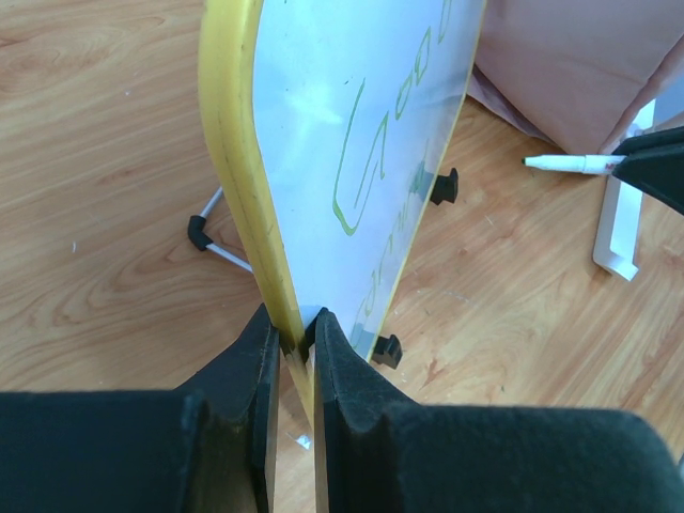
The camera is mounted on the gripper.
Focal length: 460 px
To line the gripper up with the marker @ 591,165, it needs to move 16 centimetres to the right.
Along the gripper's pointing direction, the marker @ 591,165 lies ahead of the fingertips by 12 centimetres.
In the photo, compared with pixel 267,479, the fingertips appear higher.
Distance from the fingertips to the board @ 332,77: 8 centimetres.
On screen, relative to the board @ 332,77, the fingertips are lower.
